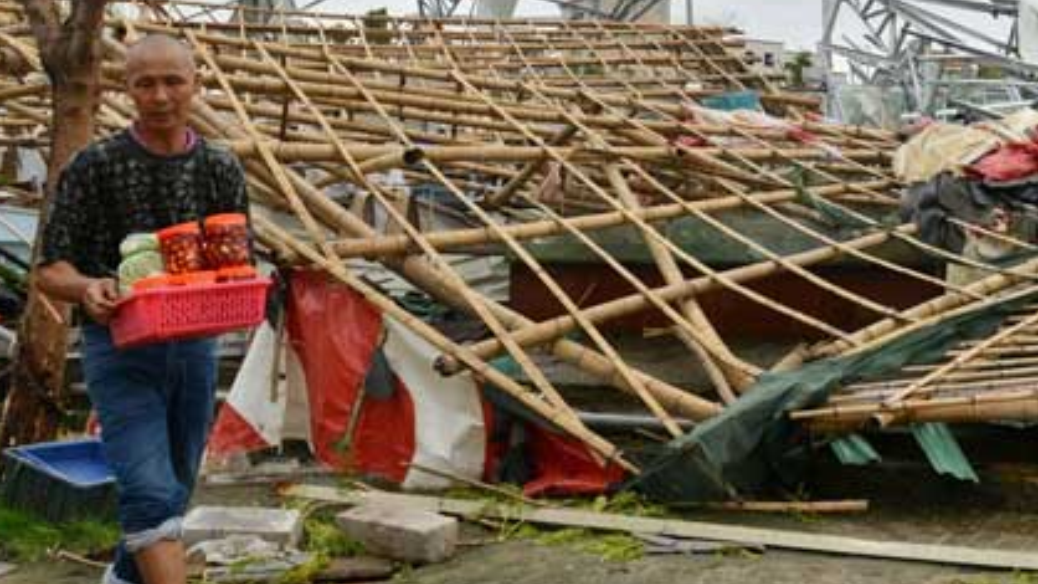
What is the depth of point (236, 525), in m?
4.207
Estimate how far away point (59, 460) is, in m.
4.539
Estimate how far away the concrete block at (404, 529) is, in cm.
409.8
